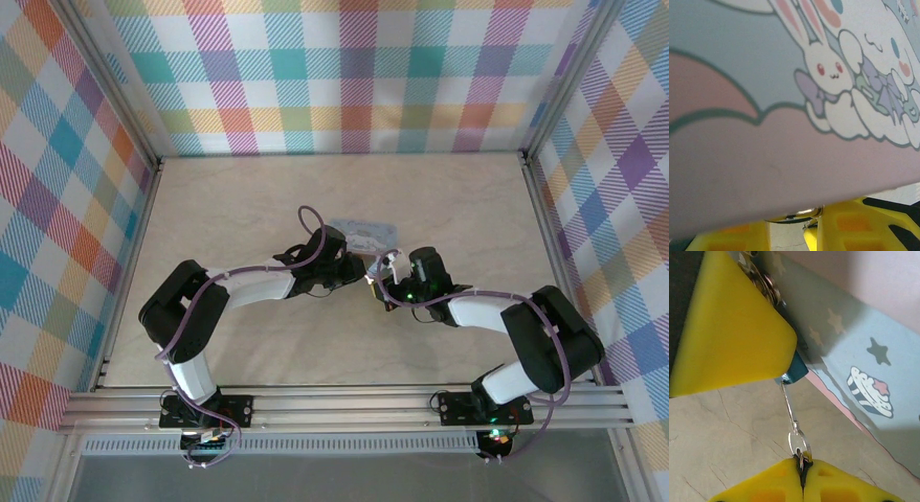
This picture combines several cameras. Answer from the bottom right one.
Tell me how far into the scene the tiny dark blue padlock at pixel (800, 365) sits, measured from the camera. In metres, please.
About 0.085 metres.
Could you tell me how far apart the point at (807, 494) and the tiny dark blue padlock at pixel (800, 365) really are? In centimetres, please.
About 4.0 centimetres.
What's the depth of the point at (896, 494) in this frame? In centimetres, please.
About 11.4 centimetres.
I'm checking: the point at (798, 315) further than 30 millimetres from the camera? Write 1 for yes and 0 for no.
1
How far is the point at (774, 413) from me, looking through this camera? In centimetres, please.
About 15.7 centimetres.
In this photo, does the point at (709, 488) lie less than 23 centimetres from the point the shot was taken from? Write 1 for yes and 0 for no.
1
